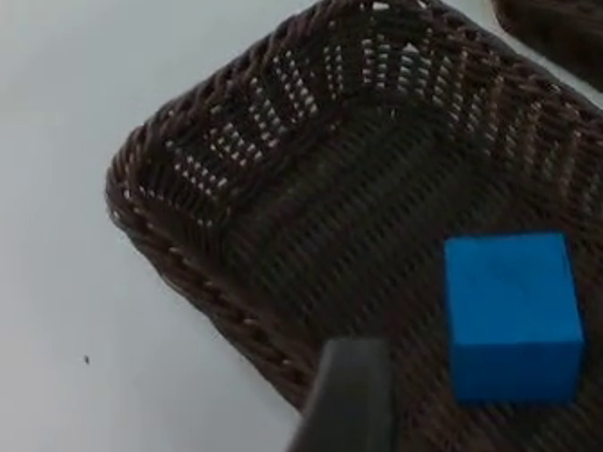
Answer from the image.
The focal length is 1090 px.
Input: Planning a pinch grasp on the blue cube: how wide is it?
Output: 51 millimetres
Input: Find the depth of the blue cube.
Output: 428 millimetres
